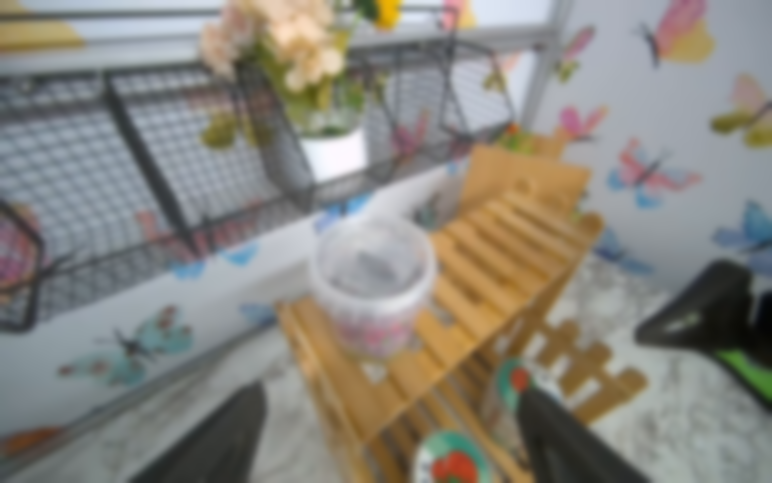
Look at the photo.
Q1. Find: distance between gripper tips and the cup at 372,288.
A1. 0.05 m

